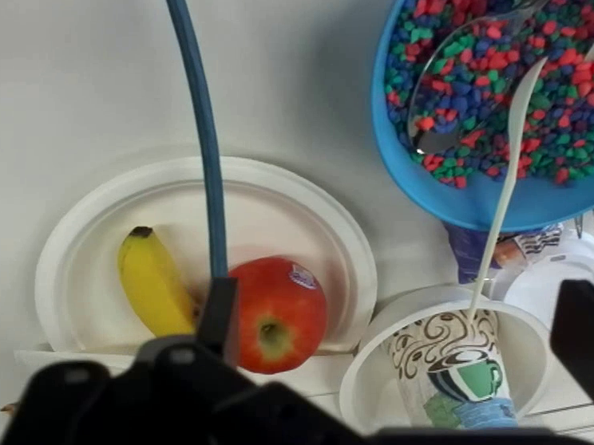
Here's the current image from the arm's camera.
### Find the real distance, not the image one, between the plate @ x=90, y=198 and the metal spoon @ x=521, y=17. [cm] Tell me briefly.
Roughly 25.9 cm.

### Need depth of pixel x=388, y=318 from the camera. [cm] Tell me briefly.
It's about 40.1 cm away.

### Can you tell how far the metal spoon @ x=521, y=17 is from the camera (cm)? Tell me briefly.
I'd say 30.3 cm.

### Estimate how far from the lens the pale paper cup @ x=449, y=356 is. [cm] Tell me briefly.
Roughly 38.9 cm.

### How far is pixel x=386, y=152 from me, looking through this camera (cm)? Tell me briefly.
Approximately 30.0 cm.

